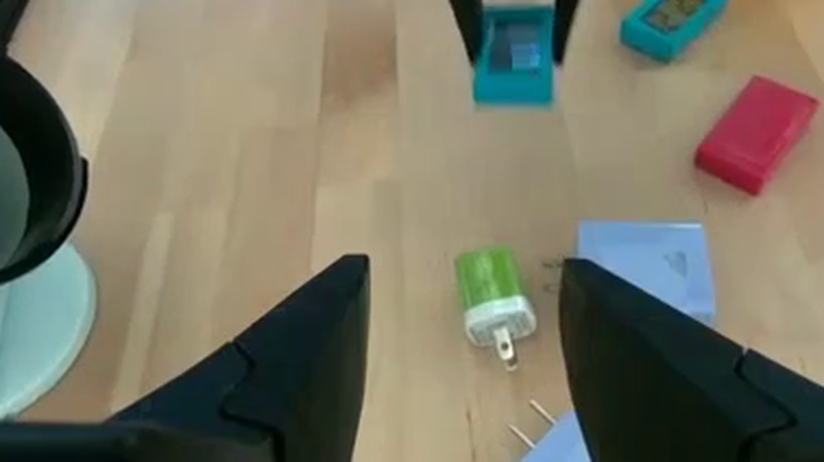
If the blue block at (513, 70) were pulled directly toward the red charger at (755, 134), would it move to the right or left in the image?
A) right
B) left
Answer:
A)
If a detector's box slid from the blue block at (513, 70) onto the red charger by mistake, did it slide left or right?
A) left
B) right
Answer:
B)
